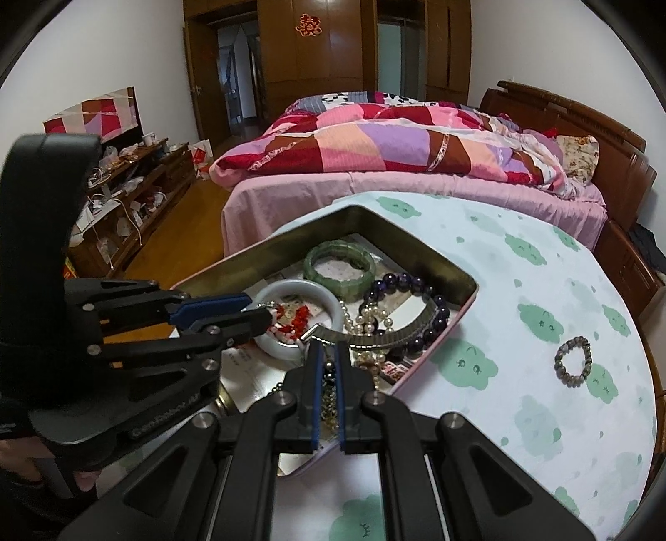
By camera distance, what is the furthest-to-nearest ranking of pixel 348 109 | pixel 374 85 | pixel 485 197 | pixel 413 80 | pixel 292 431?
pixel 413 80, pixel 374 85, pixel 348 109, pixel 485 197, pixel 292 431

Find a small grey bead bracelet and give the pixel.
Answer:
(573, 362)

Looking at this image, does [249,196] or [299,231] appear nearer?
[299,231]

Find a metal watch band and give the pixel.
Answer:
(400, 337)

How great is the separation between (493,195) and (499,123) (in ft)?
3.110

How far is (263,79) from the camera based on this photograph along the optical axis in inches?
88.96

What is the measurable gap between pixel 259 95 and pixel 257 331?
4811 millimetres

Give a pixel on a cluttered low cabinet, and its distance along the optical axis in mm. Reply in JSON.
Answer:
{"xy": [125, 187], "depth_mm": 1149}

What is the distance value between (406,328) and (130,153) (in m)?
1.868

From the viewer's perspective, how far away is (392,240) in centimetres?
23.7

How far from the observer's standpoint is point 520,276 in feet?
0.765

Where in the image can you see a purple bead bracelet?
(416,287)

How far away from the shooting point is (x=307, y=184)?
0.757 m

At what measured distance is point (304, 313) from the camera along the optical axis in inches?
7.69

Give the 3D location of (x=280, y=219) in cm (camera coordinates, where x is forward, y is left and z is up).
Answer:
(82.5, 15.0, 21.4)

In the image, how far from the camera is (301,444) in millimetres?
66

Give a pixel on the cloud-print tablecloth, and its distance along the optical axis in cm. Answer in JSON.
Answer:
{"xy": [520, 312], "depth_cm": 20.3}

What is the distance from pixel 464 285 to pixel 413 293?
0.052m

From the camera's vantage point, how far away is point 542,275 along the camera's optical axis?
0.231 metres

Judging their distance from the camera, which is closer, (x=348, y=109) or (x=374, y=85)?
(x=348, y=109)

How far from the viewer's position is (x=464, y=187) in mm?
761

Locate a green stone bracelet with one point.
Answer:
(339,266)

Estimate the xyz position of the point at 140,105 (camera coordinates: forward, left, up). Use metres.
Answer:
(1.373, 1.627, 1.578)
